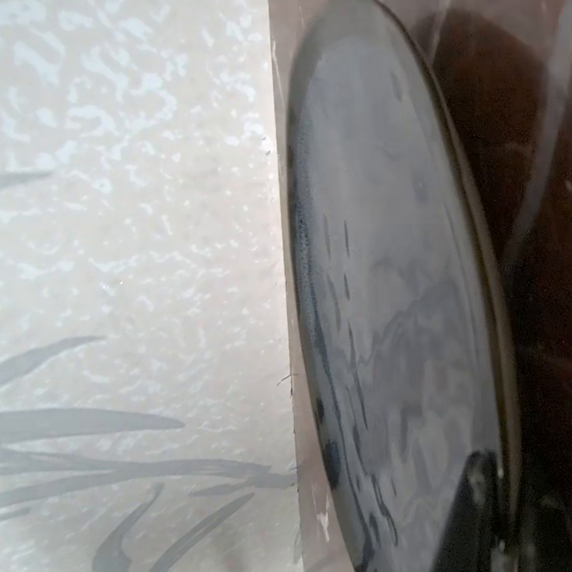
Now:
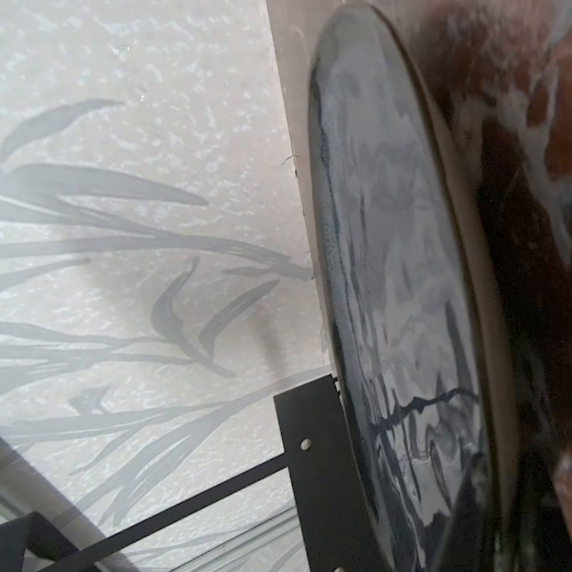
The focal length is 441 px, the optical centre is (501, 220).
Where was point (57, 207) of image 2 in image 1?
[0, 458]
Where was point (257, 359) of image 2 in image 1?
out of view
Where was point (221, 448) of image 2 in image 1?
out of view
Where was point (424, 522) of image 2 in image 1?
out of view
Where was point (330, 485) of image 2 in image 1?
out of view
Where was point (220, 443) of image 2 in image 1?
out of view
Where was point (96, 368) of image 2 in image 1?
out of view
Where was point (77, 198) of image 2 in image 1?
[28, 444]
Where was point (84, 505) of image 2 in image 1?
out of view
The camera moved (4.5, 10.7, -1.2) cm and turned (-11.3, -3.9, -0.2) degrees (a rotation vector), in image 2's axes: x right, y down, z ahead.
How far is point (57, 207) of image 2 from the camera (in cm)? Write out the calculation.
In image 1: (0, 458)
Lens distortion: small, but non-square pixels can throw off triangulation
Depth ≈ 39.7 cm
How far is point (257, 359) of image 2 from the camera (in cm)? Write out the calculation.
In image 1: out of view, so can't triangulate
Depth ≈ 62.6 cm
